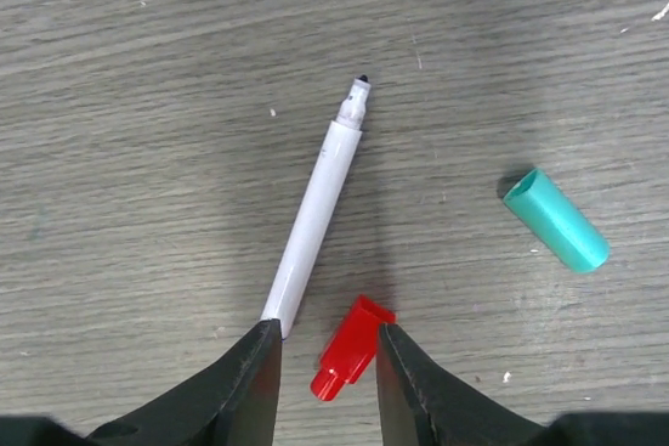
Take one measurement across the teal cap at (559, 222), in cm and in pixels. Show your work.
Physical size ~ 1.3 cm
Opposite edges: (541, 241), (576, 206)
Size in pixels = sqrt((576 - 541)**2 + (241 - 206)**2) = 49 px
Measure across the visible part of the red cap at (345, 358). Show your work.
Physical size ~ 3.5 cm
Opposite edges: (321, 398), (379, 305)
Size in pixels = sqrt((379 - 321)**2 + (398 - 305)**2) = 110 px
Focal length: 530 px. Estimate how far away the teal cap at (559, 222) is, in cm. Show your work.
Distance = focal length * physical size / size in pixels = 530 * 1.3 / 49 = 14.1 cm
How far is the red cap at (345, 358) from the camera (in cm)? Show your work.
Distance = focal length * physical size / size in pixels = 530 * 3.5 / 110 = 16.9 cm
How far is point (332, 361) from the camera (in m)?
0.16
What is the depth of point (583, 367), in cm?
16.2
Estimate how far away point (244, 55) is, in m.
0.14
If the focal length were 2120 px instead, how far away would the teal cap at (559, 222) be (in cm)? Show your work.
Distance = focal length * physical size / size in pixels = 2120 * 1.3 / 49 = 56.2 cm
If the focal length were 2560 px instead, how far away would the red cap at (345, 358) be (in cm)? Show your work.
Distance = focal length * physical size / size in pixels = 2560 * 3.5 / 110 = 81.5 cm
